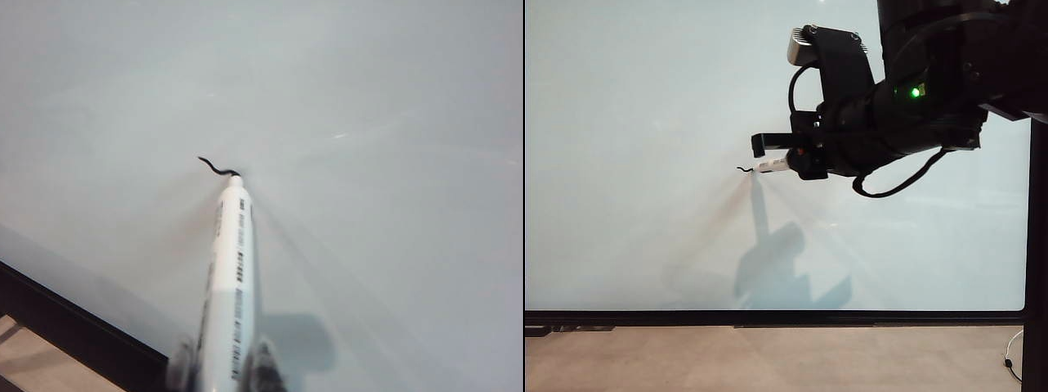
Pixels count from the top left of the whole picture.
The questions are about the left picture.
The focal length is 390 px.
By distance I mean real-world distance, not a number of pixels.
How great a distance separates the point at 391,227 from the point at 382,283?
3.1 cm

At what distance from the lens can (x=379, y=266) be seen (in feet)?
0.608

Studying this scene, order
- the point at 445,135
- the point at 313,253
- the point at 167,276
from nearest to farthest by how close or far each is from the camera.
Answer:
the point at 445,135 → the point at 313,253 → the point at 167,276

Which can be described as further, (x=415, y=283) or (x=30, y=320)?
(x=30, y=320)

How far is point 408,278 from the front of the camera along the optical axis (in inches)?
7.11

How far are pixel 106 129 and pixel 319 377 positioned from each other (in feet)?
0.694

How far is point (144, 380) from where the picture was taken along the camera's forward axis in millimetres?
330

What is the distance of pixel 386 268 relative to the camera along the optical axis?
184mm

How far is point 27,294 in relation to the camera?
1.291 ft

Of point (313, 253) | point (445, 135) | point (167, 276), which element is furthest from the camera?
point (167, 276)

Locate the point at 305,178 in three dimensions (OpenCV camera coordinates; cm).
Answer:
(2.1, -0.8, 18.8)

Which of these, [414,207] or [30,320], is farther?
[30,320]

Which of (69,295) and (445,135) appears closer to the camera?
(445,135)

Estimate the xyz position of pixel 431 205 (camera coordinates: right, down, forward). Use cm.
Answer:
(6.9, 0.4, 16.1)

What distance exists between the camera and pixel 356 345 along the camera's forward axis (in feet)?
0.708

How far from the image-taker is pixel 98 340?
0.356m

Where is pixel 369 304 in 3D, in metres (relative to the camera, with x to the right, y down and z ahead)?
(0.054, 0.054, 0.198)

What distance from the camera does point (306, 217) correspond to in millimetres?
195

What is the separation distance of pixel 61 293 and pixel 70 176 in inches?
5.65

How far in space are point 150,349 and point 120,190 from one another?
15.0 cm

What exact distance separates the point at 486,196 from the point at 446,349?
8.2 cm

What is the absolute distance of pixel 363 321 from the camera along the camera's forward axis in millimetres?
205
